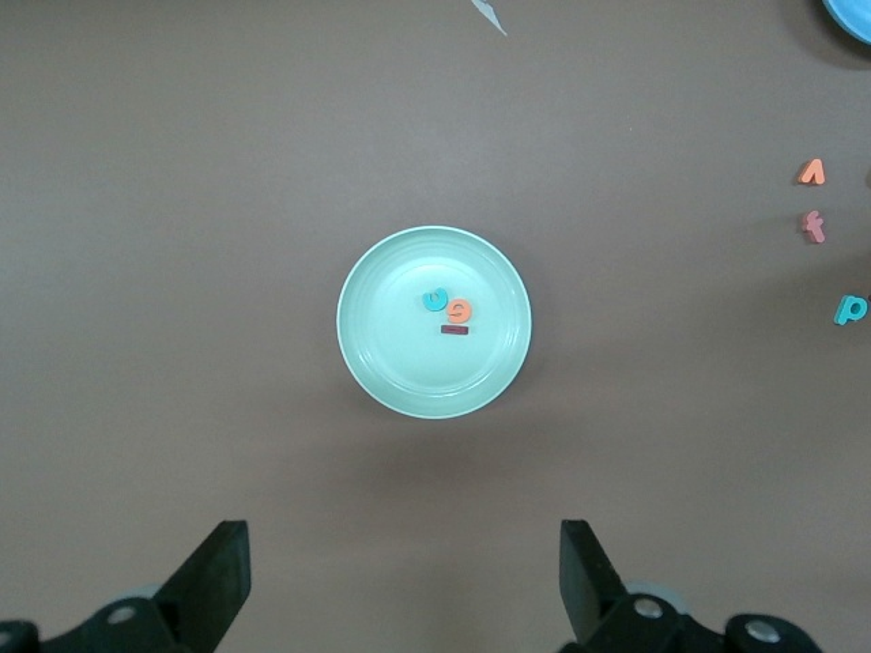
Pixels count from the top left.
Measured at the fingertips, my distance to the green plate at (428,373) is 39.5 cm.
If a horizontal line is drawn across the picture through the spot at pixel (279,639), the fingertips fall above it.
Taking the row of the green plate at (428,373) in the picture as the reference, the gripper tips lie below it.
